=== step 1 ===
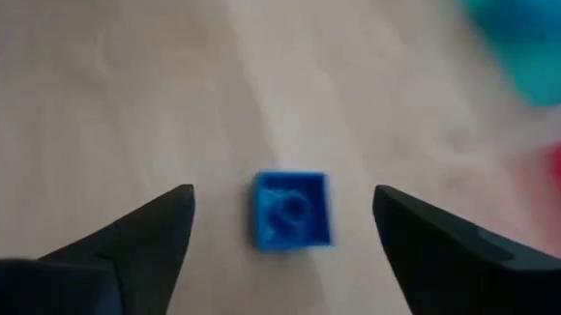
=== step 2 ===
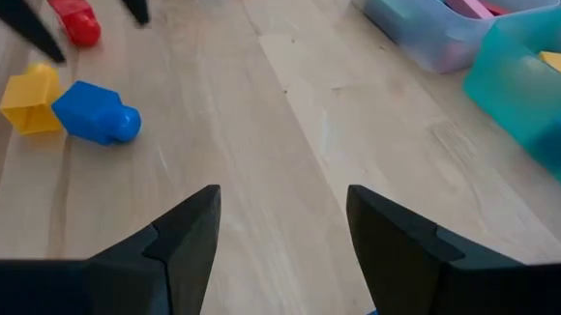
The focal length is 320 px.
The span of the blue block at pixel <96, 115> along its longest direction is 64 mm.
